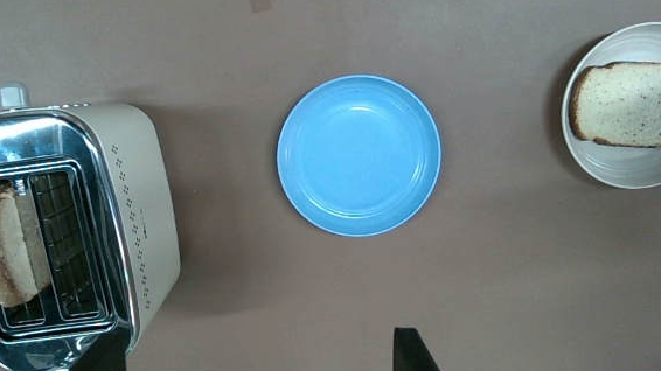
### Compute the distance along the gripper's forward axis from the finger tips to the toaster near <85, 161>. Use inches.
9.1 in or so.

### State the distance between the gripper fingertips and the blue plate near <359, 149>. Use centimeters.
It's 42.0 cm.

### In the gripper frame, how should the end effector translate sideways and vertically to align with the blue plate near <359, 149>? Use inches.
The gripper should go 3.7 in right and 1.9 in up.

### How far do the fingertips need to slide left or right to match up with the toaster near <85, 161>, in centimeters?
16.8 cm left, roughly.

